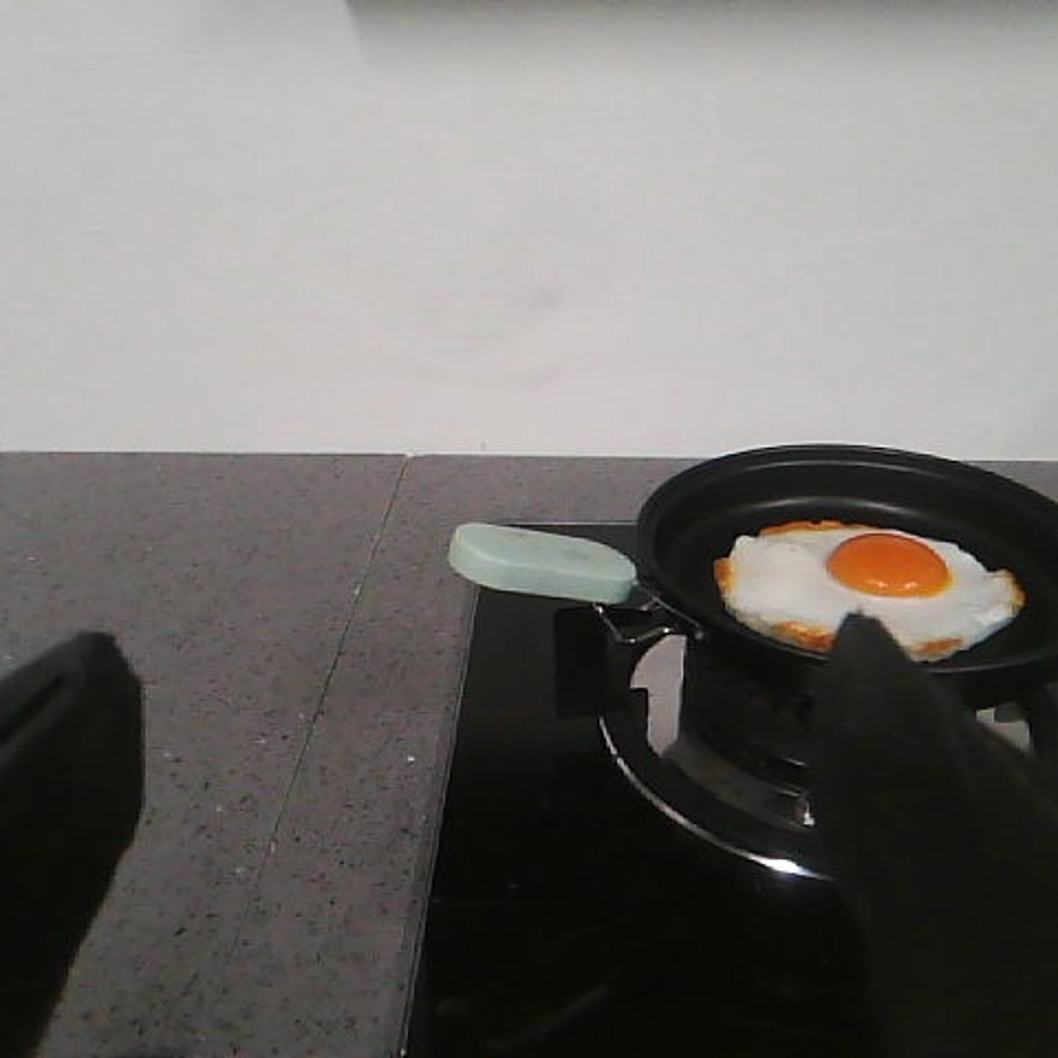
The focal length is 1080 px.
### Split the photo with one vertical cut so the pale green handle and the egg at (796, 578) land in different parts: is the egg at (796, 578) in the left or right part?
right

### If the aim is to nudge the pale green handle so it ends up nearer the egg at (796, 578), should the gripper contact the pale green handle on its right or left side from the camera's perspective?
left

